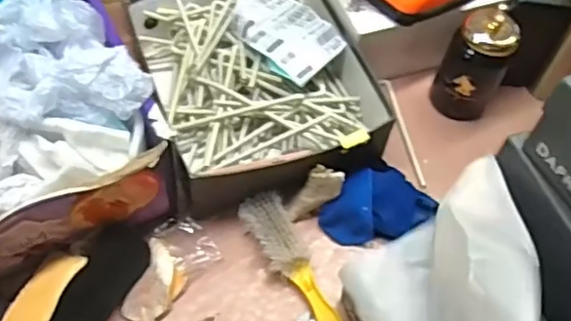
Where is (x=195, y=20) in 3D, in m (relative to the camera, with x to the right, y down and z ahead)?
(-0.123, -0.191, 0.850)

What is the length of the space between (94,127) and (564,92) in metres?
0.455

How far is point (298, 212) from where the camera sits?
748 millimetres

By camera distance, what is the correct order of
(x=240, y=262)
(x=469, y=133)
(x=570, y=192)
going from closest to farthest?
(x=570, y=192) → (x=240, y=262) → (x=469, y=133)

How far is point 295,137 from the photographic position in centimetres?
80.2

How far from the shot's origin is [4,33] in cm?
66.5

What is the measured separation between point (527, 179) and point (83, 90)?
0.450 metres

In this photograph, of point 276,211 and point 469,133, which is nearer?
point 276,211

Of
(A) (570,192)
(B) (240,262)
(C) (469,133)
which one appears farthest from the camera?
(C) (469,133)

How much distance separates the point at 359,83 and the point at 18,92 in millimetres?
427

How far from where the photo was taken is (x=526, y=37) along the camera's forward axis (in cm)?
81.4

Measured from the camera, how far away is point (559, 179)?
572 millimetres

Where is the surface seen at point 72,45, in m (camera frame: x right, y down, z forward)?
(-0.229, -0.123, 0.660)

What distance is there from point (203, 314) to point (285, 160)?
0.197 m

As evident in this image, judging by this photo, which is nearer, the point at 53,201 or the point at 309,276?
the point at 53,201

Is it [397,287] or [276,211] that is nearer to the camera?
[397,287]

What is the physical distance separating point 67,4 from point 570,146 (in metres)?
0.528

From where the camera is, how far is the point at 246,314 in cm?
69.7

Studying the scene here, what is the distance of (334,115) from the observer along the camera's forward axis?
78.8cm

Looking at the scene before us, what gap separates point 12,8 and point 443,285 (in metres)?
0.529

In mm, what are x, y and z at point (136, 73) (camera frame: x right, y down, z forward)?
(-159, -92, 657)

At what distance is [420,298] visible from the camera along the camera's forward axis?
1.951 feet

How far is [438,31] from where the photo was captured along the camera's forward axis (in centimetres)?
87.2
